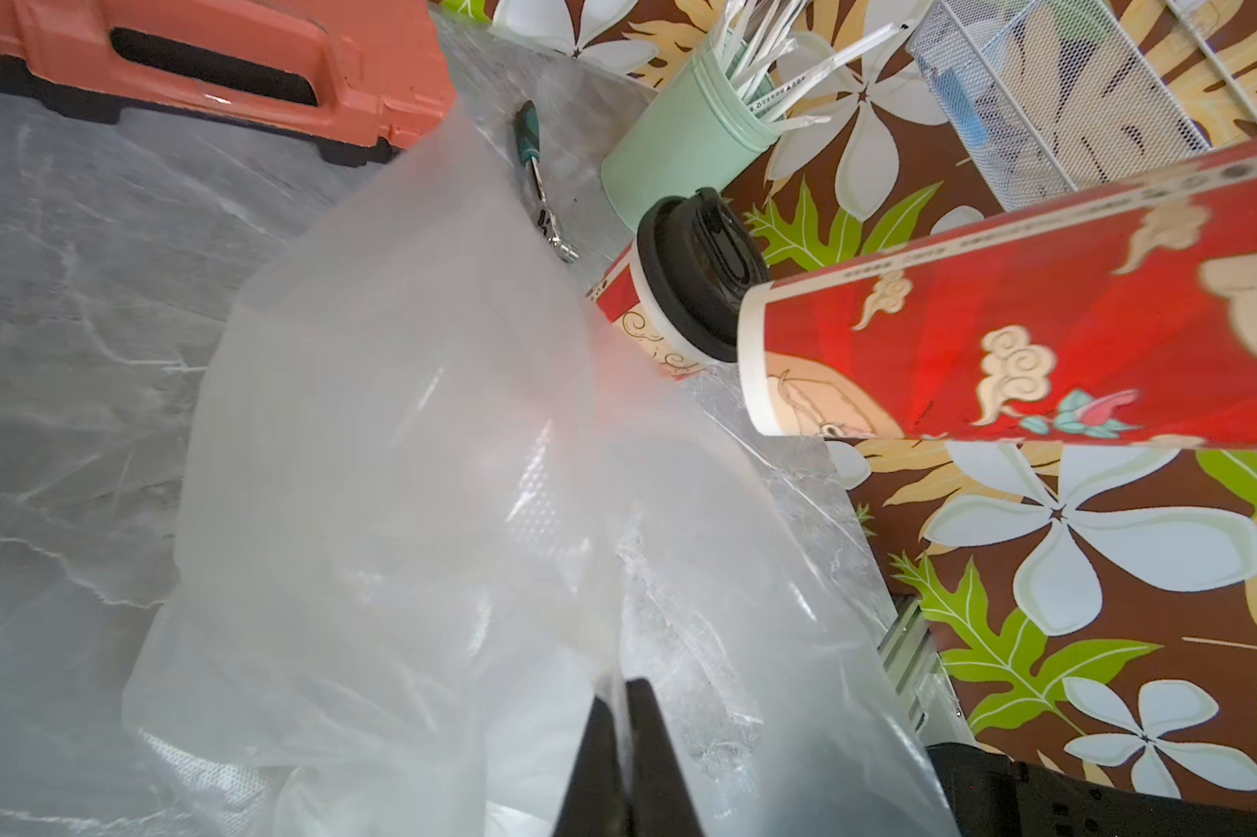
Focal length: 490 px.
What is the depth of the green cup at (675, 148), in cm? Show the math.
True size ≈ 15.1 cm
Endpoints: (612, 206), (736, 94)
Size in the image = √((736 − 612)² + (206 − 94)²) = 167 px
Distance from the camera = focal length × true size ÷ size in the image = 490 × 15.1 ÷ 167 = 44.3 cm
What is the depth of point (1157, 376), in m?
0.123
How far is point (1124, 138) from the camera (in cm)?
45.2
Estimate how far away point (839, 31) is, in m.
0.607
